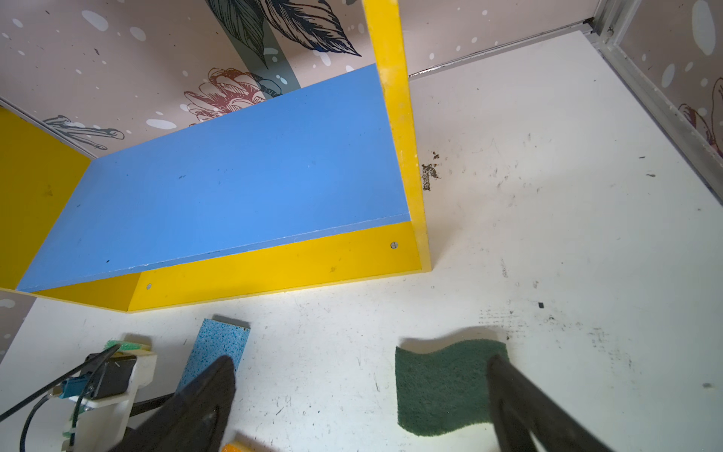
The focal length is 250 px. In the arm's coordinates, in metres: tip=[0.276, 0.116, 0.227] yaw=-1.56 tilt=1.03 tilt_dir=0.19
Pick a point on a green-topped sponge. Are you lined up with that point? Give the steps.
Green-topped sponge: at (443, 396)
Going straight down, the gripper lands at: (412, 377)
Gap right in the image ≈ 0.027 m
Gap up in the image ≈ -0.015 m
Image right, in the arm's axes = (cos(yaw), sin(yaw)) = (cos(-1.56), sin(-1.56)) = (0.011, -1.000)
Image up, in the arm's axes = (-sin(yaw), cos(yaw)) = (1.000, 0.011)
Move = gap right * image right + gap up * image up = 0.027 * (0.011, -1.000) + (-0.015) * (1.000, 0.011) = (-0.015, -0.027) m
Target = tip + move = (0.276, 0.116) + (-0.015, -0.027) = (0.261, 0.089) m
Distance to move = sqrt((-0.015)^2 + (-0.027)^2) = 0.031 m
Lined up (within 0.02 m)? 0.031 >= 0.02, so no
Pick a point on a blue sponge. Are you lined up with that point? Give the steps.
Blue sponge: at (222, 338)
Going straight down, the gripper lands at: (412, 377)
Gap right in the image ≈ -0.258 m
Gap up in the image ≈ 0.048 m
Image right, in the arm's axes = (cos(yaw), sin(yaw)) = (cos(-1.56), sin(-1.56)) = (0.011, -1.000)
Image up, in the arm's axes = (-sin(yaw), cos(yaw)) = (1.000, 0.011)
Move = gap right * image right + gap up * image up = -0.258 * (0.011, -1.000) + 0.048 * (1.000, 0.011) = (0.045, 0.259) m
Target = tip + move = (0.276, 0.116) + (0.045, 0.259) = (0.321, 0.375) m
Distance to move = sqrt(0.045^2 + 0.259^2) = 0.263 m
Lined up (within 0.02 m)? 0.263 >= 0.02, so no
